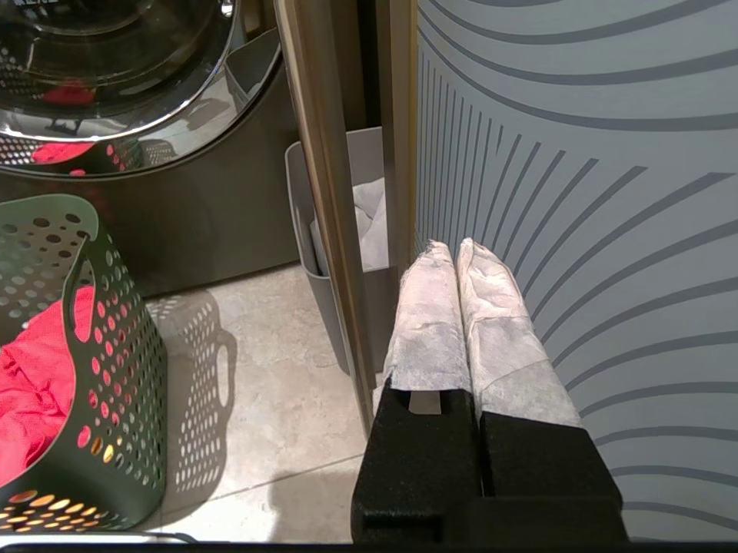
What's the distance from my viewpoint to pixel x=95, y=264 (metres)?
~0.599 metres
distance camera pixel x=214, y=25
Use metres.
~0.601 metres
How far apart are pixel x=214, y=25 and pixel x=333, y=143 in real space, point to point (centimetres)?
~43.6 centimetres
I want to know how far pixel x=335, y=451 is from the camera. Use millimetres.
~753 millimetres
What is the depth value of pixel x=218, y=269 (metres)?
~0.899 metres
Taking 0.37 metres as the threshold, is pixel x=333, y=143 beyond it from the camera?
no
